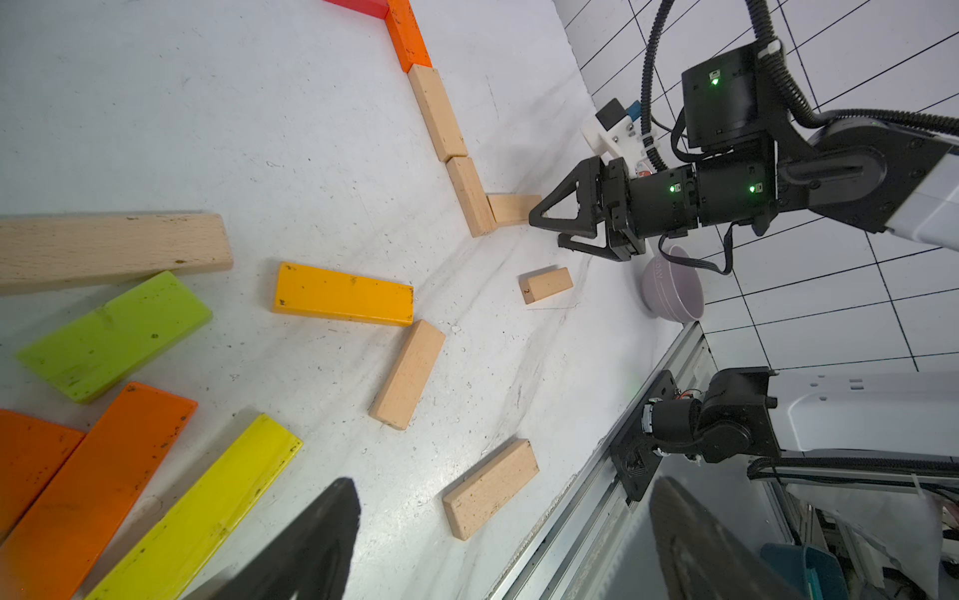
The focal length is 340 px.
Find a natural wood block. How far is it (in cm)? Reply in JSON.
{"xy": [494, 484], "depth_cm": 27.2}
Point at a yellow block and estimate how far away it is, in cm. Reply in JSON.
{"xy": [165, 561], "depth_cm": 15.3}
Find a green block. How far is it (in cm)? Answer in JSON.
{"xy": [98, 348], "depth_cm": 15.6}
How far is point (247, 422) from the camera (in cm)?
19.4
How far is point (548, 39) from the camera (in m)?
0.554
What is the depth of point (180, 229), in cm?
18.5
